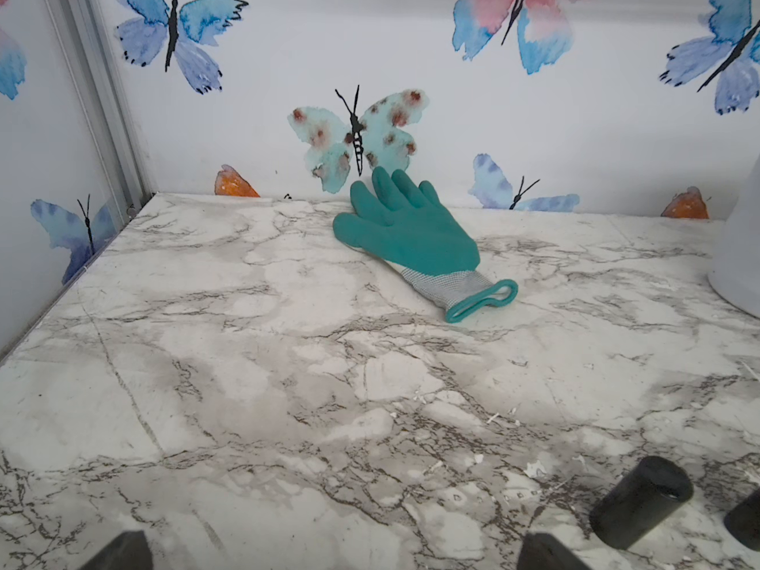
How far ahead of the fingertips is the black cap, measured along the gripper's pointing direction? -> About 1.9 inches
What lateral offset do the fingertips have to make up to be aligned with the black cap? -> 5.1 inches to the right
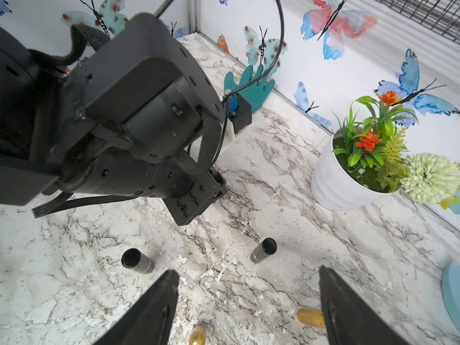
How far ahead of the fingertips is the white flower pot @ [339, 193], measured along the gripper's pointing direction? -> About 8.1 inches
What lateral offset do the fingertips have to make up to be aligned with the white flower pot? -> 6.0 inches to the right
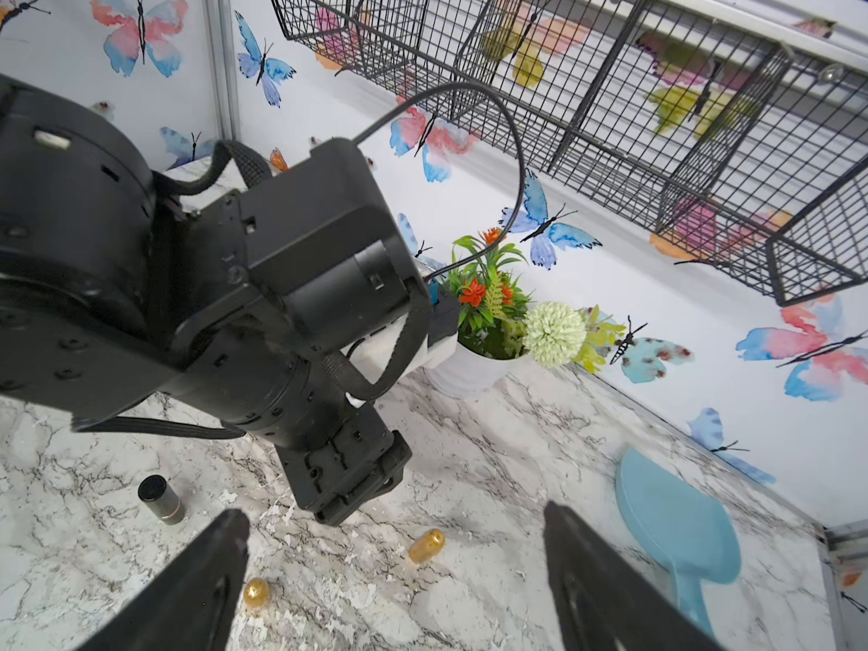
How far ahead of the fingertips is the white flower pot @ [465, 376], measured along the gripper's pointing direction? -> About 11.6 inches
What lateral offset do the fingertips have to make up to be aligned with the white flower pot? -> 3.5 inches to the right
